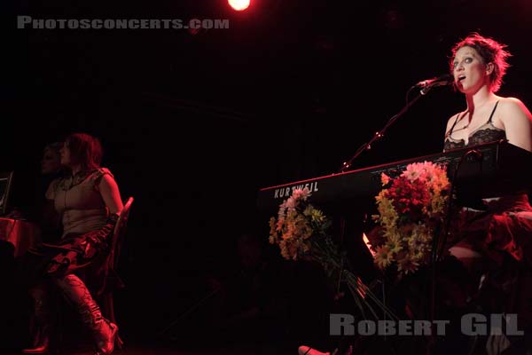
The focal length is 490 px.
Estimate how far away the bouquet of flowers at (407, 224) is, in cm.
169.5
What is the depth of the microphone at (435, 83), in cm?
225.6
